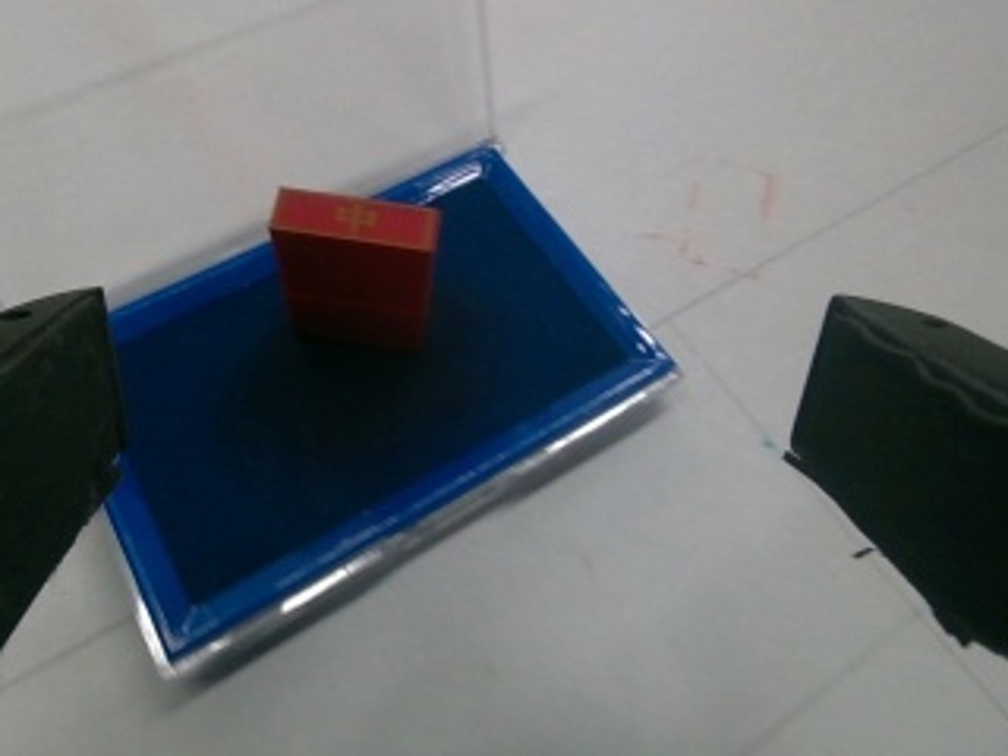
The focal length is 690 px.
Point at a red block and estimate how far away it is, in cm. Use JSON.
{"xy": [354, 269], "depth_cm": 14.5}
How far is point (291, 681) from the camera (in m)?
0.148
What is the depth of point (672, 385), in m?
0.183
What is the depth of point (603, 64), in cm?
23.6
